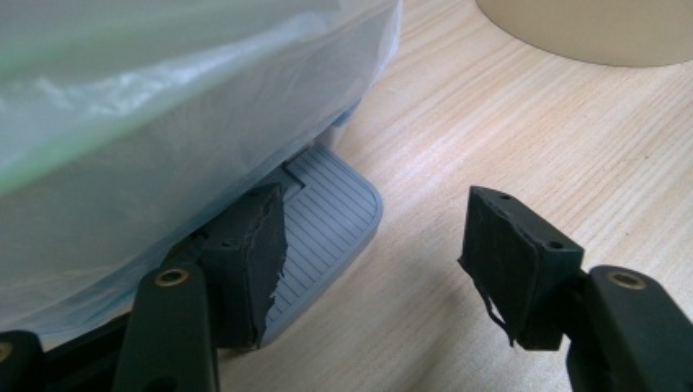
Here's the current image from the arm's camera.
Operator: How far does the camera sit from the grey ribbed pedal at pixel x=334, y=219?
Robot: ~4.5 inches
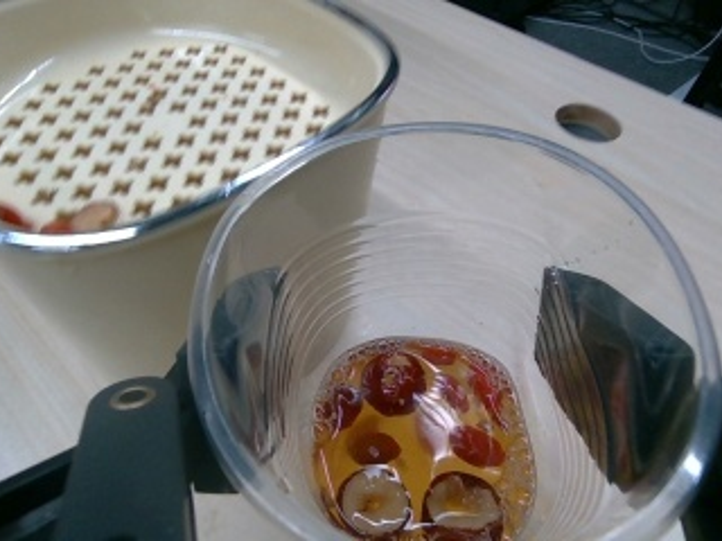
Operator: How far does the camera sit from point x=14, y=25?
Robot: ~7.1 inches
